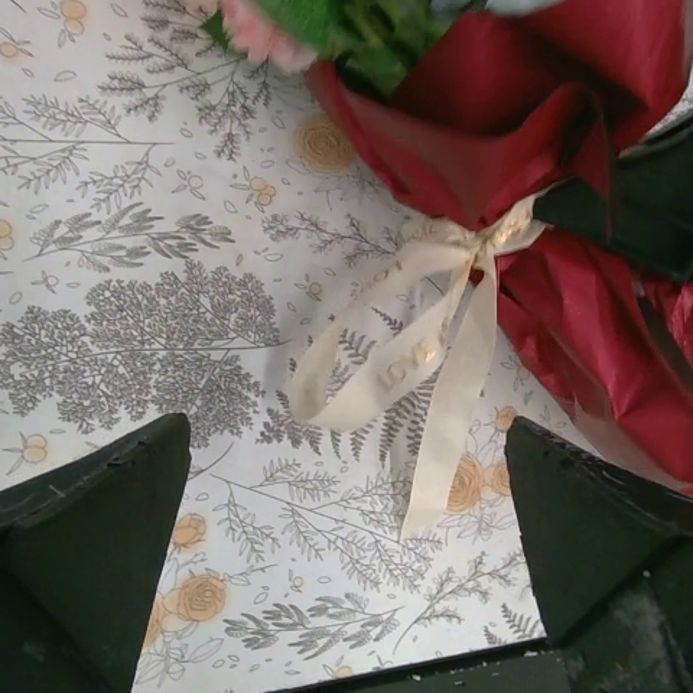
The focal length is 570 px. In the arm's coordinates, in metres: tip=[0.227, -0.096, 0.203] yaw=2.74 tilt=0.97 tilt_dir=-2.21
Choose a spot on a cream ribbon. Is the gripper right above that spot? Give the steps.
Cream ribbon: at (443, 429)
Spot straight below the gripper: (239, 402)
Offset right in the picture ≈ 0.134 m
Offset up in the picture ≈ -0.017 m
Picture right, in the arm's axes = (cos(yaw), sin(yaw)) = (cos(2.74), sin(2.74)) = (-0.920, 0.391)
Picture up, in the arm's axes = (-sin(yaw), cos(yaw)) = (-0.391, -0.920)
Move = offset right * picture right + offset up * picture up = 0.134 * (-0.920, 0.391) + (-0.017) * (-0.391, -0.920) = (-0.117, 0.068) m
Target = tip + move = (0.227, -0.096) + (-0.117, 0.068) = (0.110, -0.028) m
Distance to move = sqrt((-0.117)^2 + 0.068^2) = 0.135 m
Lined up (within 0.02 m)? 0.135 >= 0.02, so no
